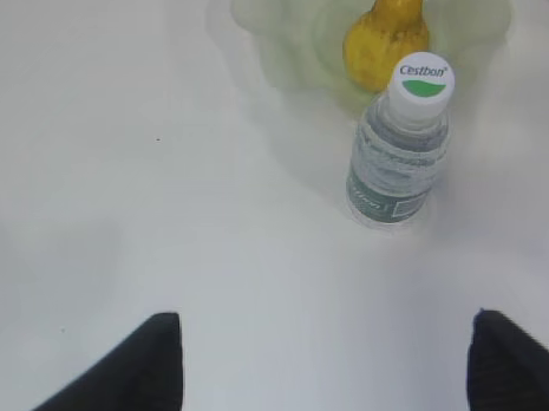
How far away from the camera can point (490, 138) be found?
46.4 centimetres

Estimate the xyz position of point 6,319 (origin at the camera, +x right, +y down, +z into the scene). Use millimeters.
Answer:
(-193, 83, 440)

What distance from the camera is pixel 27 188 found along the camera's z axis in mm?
476

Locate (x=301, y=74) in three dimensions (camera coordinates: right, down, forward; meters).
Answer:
(0.023, -0.110, 0.489)

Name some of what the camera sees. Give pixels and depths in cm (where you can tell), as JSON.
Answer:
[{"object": "water bottle", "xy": [399, 142]}, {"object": "pale green plate", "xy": [278, 7], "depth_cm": 49.3}, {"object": "pear", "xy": [386, 30], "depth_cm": 42.5}]

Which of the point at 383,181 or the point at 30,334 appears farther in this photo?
the point at 30,334

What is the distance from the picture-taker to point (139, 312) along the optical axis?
1.427 ft

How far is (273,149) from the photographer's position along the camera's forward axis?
47.3 centimetres

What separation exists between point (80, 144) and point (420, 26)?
0.286 m

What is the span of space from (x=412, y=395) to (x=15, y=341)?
11.20 inches

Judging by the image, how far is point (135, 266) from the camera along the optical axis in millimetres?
447

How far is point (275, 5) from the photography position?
49.0cm

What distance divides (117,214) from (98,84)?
12.0 cm

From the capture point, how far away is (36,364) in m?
0.428

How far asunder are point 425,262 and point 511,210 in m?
0.081

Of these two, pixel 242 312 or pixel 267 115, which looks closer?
pixel 242 312

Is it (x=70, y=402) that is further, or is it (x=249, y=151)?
(x=249, y=151)

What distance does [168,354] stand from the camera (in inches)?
4.30
